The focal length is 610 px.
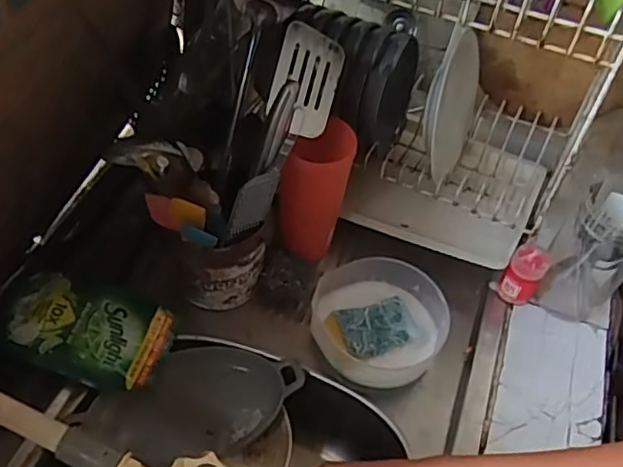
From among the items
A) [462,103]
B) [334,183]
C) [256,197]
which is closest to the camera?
[256,197]

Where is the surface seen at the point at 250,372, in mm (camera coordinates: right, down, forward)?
(-72, 162, 704)

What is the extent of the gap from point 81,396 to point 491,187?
0.59 metres

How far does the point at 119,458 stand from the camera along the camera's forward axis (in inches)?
19.28

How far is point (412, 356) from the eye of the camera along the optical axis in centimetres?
66.7

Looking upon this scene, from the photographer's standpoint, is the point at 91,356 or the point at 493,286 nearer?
the point at 91,356

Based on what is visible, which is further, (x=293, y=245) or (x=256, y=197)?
(x=293, y=245)

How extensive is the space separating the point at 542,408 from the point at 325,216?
1.075 feet

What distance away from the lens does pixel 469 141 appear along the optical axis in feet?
3.03

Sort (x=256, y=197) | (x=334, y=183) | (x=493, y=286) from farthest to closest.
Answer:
(x=493, y=286) > (x=334, y=183) > (x=256, y=197)

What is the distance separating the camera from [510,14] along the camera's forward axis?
0.58 m

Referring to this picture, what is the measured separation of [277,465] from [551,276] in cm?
40.5

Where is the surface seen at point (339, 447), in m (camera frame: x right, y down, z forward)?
(0.033, 0.258, 0.728)

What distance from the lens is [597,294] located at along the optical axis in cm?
76.1

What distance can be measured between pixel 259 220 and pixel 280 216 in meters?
0.08

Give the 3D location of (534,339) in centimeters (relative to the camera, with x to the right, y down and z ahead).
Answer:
(26.7, 12.8, 73.3)

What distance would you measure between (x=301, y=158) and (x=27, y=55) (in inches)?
11.18

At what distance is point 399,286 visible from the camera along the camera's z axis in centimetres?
73.6

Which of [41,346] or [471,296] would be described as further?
[471,296]

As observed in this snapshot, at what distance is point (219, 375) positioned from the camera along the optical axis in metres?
0.70

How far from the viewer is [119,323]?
0.68 m

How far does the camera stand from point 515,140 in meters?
0.89

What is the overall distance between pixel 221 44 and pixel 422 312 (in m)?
0.43
